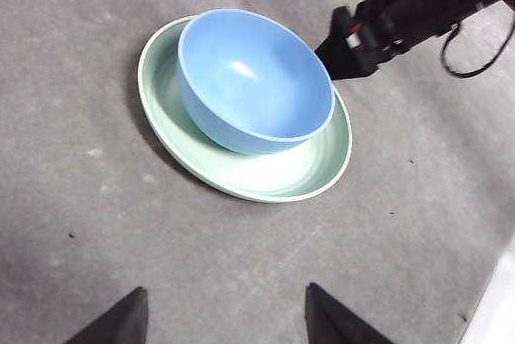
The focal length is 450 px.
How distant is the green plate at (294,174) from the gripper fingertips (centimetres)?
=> ~28.4 centimetres
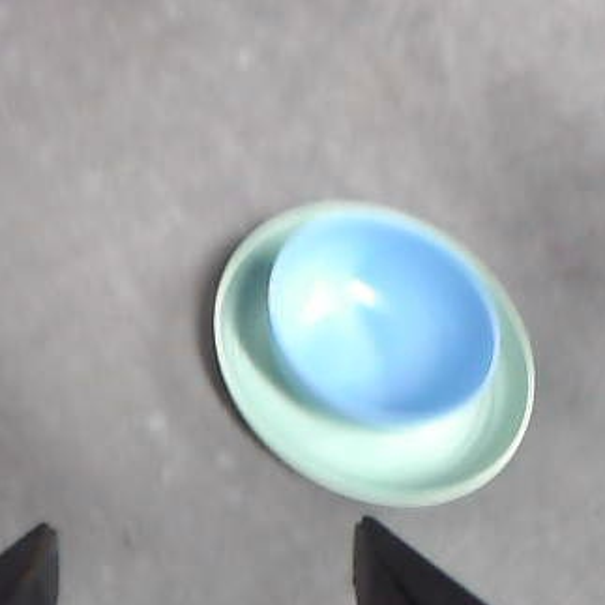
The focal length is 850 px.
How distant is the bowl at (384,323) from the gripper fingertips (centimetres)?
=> ~42.8 centimetres
